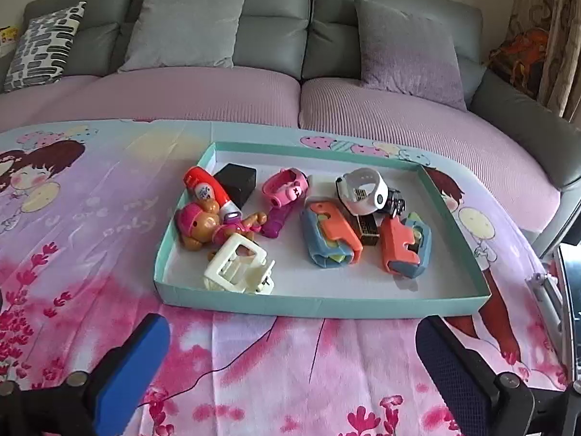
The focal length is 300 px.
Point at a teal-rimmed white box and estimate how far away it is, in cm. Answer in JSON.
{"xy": [452, 288], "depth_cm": 26.0}
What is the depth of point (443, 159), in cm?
49.6
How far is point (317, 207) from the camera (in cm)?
30.0
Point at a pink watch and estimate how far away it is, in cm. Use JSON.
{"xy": [285, 188], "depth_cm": 29.8}
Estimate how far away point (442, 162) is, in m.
0.48
